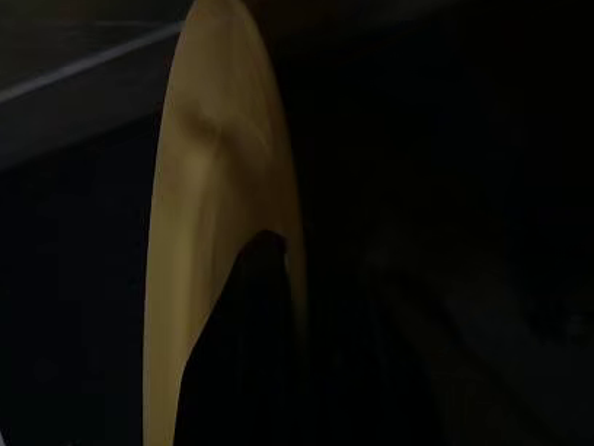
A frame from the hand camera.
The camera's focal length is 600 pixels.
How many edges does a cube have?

A cube has twelve edges.

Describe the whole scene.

The view is very dark, with most of the surroundings lost in shadow. A long, curved yellowish shape rises from the bottom edge to the top, with a dark form in front of its lower part. A pale diagonal strip crosses the upper left, and faint, unclear shapes show at the lower right.

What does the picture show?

It shows a dim close-up of a tall, curved yellowish object against a nearly black background.

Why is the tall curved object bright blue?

It's yellowish, not blue.

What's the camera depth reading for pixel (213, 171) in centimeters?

20.6 centimetres

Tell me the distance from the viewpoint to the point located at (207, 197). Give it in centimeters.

21.5 centimetres

